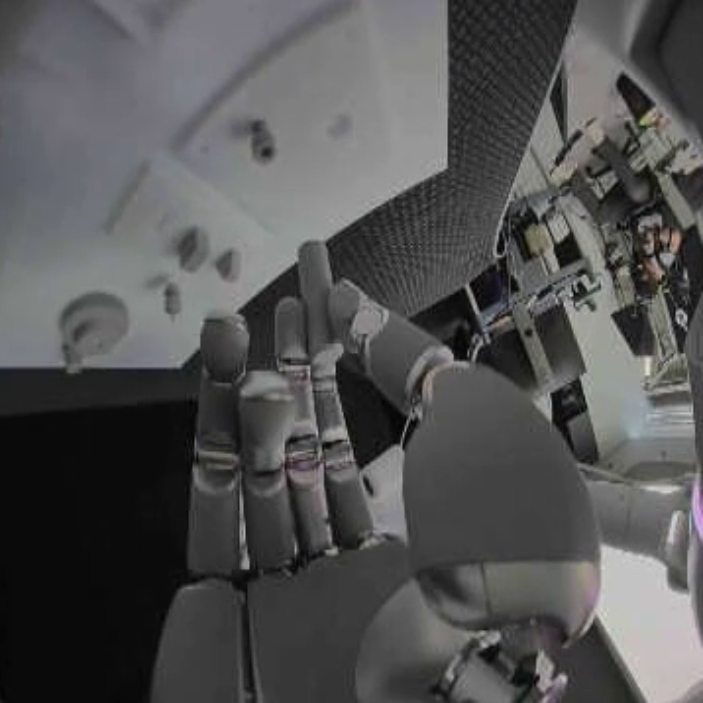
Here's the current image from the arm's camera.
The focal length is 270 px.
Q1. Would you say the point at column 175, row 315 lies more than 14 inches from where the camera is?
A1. No.

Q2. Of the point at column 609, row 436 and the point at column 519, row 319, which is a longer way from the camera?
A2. The point at column 609, row 436.

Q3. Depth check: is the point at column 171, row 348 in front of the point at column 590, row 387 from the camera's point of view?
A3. Yes.

